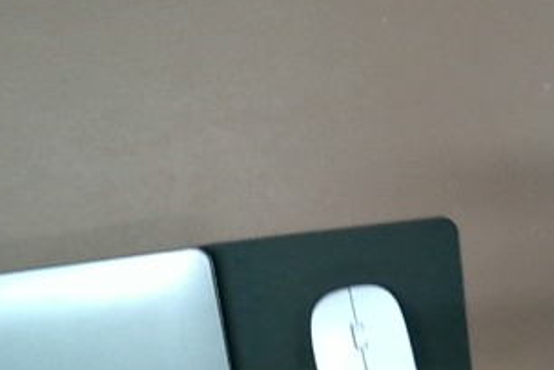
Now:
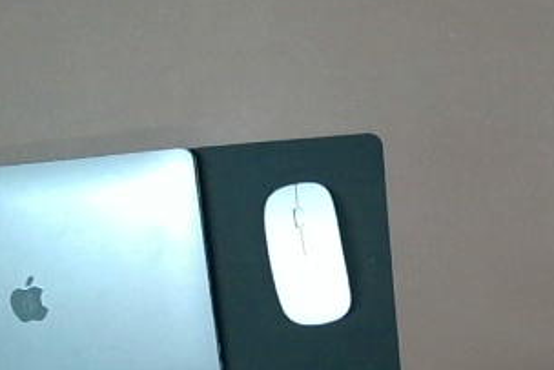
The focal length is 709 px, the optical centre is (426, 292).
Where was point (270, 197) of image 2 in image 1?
[317, 308]
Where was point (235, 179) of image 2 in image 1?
[268, 283]
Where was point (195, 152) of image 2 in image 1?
[211, 251]
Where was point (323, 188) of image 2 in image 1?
[386, 292]
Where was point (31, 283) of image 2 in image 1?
out of view
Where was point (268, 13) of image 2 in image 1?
[303, 62]
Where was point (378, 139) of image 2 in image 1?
[452, 223]
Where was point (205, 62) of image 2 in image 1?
[218, 131]
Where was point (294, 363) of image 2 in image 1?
out of view
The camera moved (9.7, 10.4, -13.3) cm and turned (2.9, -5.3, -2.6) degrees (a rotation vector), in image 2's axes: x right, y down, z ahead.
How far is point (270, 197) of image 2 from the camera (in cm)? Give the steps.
Same point in image 1: (317, 308)
Lens distortion: small
Without the rotation = (317, 308) rotated by (-2.9, 5.3, 2.6) degrees = (382, 340)
Parallax in y = 340 - 197 = 143 px
Pixels from centre = 340 - 292 = 48 px
Depth = (focal length · move down - pixels from centre · move ahead) / parallax = (709 · 10.4 - 48 · (-13.3)) / 143 = (7373.6 - (-638.4)) / 143 = 8012 / 143 = 56.0 cm
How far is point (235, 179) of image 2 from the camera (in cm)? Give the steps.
Same point in image 1: (268, 283)
Lens distortion: small
Without the rotation = (268, 283) rotated by (-2.9, 5.3, 2.6) degrees = (335, 313)
Parallax in y = 313 - 179 = 134 px
Pixels from centre = 313 - 292 = 21 px
Depth = (focal length · move down - pixels from centre · move ahead) / parallax = (709 · 10.4 - 21 · (-13.3)) / 134 = (7373.6 - (-279.3)) / 134 = 7652.9 / 134 = 57.1 cm
